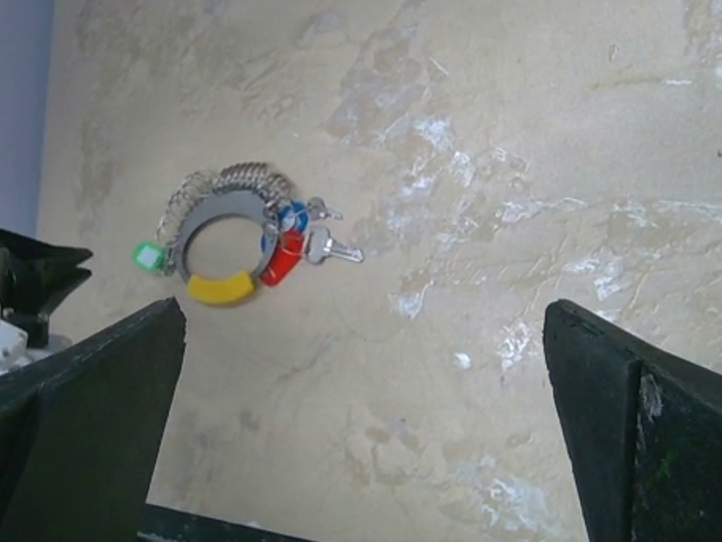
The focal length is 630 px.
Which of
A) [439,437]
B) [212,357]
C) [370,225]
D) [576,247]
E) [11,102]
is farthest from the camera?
[11,102]

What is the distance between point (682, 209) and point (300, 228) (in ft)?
0.789

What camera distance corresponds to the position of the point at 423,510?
342 mm

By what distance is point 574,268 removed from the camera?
29.8cm

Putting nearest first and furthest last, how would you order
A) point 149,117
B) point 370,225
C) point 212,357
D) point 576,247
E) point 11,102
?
point 576,247 → point 370,225 → point 212,357 → point 149,117 → point 11,102

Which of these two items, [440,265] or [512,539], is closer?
[512,539]

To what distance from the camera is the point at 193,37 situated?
1.809ft

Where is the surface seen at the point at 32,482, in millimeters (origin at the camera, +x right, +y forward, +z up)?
(-44, 85, -29)

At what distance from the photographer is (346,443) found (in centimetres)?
38.3

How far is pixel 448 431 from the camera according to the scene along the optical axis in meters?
0.336

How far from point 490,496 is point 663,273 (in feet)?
0.453

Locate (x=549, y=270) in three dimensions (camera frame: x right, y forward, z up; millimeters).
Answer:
(92, 306, 1)

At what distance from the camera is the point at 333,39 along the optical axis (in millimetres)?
427

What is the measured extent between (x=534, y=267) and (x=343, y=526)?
195 millimetres

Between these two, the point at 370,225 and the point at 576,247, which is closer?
the point at 576,247

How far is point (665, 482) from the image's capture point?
0.092 meters

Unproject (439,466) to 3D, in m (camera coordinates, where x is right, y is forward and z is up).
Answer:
(0.042, 0.338, -0.104)

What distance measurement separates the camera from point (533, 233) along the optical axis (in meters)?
0.314

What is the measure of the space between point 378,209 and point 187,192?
8.54 inches

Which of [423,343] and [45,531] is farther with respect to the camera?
[423,343]

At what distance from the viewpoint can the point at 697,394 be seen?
3.48 inches

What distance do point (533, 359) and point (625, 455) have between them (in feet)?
0.675

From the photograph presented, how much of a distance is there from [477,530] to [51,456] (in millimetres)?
272
